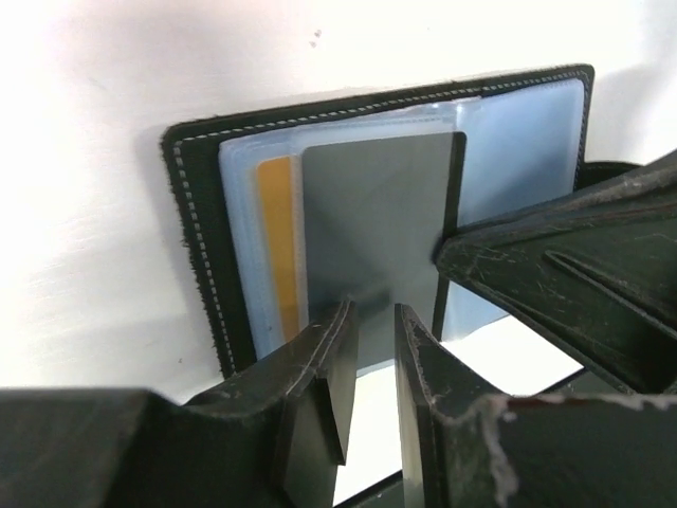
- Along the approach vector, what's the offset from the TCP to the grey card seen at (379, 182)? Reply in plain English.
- Measured along the approach axis, the fingertips are short of the grey card seen at (379, 182) by 0.028 m.
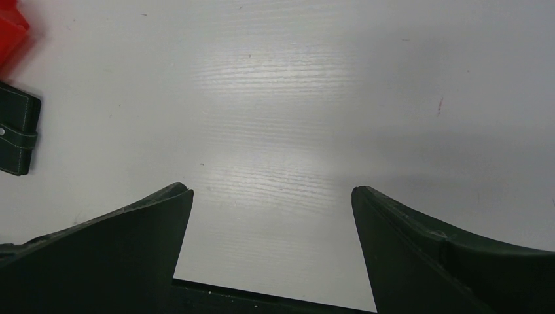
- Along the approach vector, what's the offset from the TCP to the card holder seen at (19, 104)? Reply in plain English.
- Measured along the approach axis, the fingertips are short of the card holder seen at (19, 104) by 0.175 m.
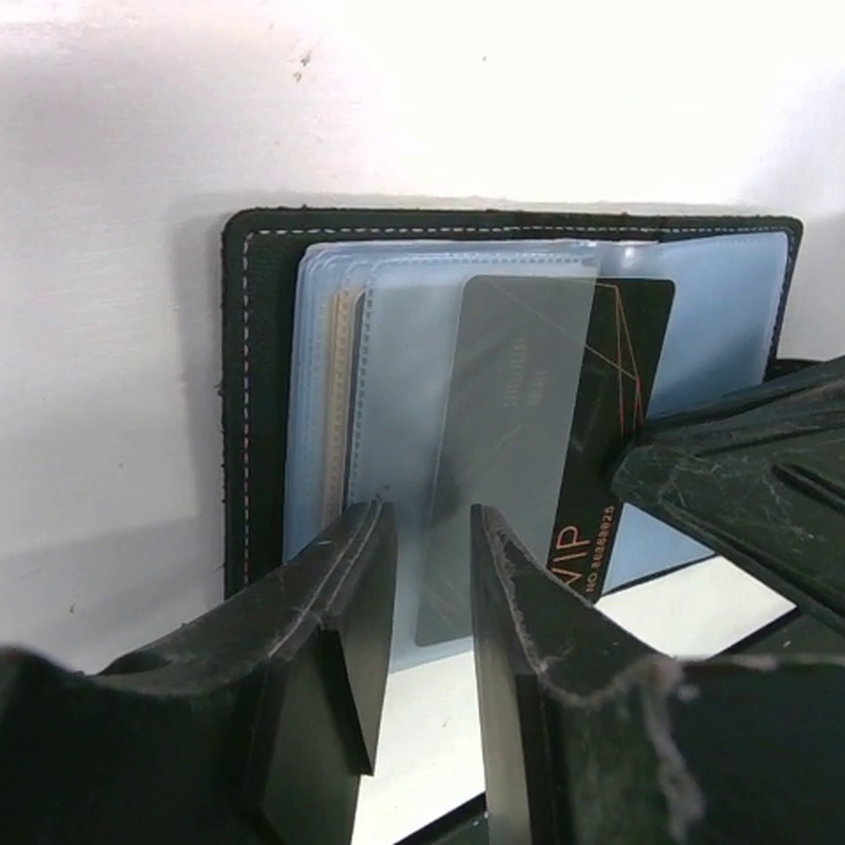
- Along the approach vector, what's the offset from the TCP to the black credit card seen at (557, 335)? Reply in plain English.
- Measured along the approach axis, the fingertips are short of the black credit card seen at (557, 335) by 0.035 m.
